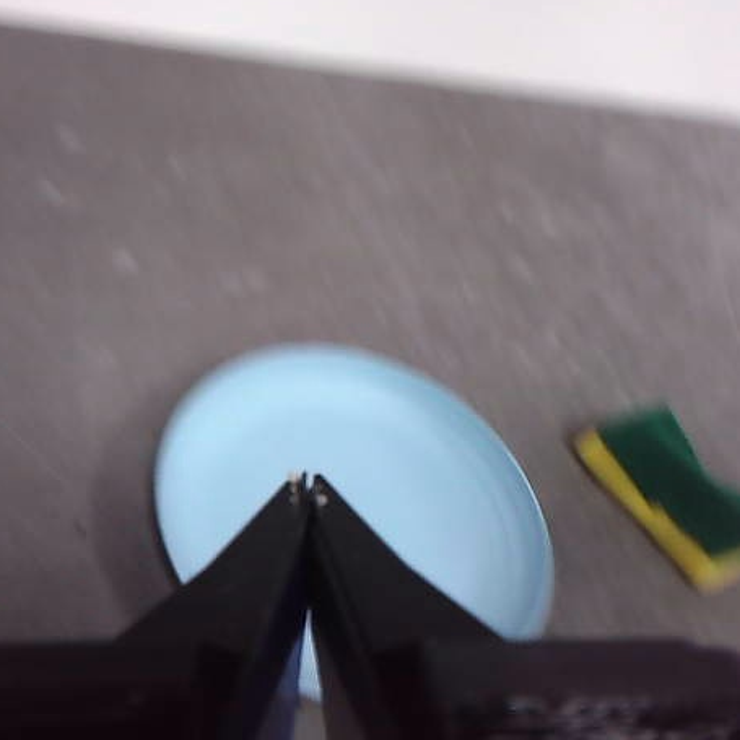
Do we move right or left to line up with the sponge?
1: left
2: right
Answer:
2
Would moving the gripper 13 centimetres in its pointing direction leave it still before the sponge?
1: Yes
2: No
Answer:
1
